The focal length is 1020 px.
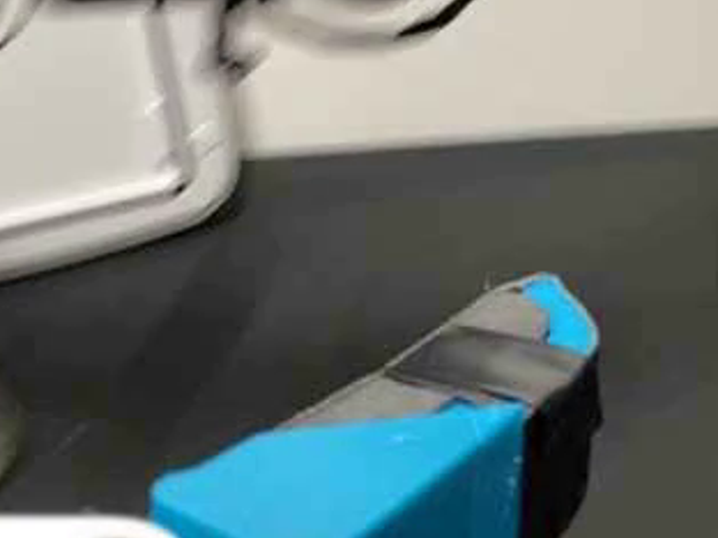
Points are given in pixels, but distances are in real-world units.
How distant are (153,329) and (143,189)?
0.13m

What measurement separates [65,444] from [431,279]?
20.6 centimetres

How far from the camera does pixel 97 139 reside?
638mm

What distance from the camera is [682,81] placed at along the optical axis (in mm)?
721

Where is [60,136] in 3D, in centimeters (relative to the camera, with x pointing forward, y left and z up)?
(63.2, 18.1, 8.1)

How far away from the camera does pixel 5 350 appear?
0.56 meters

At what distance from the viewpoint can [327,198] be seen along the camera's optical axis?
690 millimetres

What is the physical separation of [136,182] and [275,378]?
21.7 centimetres

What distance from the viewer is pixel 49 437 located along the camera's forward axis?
477 mm

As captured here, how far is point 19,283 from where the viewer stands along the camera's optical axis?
2.090 ft

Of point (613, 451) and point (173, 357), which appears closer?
point (613, 451)

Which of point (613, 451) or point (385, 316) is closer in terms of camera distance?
point (613, 451)

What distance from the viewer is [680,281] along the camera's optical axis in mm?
525

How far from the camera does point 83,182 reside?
64.5 cm

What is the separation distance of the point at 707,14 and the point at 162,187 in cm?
39.0

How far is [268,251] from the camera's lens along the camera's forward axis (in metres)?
0.63

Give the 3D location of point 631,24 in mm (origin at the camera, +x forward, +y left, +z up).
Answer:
(708, -192, 172)

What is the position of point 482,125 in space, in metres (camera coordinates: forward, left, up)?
(0.754, -0.092, 0.107)

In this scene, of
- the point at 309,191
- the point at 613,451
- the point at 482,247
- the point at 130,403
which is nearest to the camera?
the point at 613,451

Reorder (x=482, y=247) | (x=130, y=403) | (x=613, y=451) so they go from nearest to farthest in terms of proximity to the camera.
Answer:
(x=613, y=451)
(x=130, y=403)
(x=482, y=247)

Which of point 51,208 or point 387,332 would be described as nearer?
point 387,332

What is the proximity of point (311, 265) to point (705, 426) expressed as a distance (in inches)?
10.20

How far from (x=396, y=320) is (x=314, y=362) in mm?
52
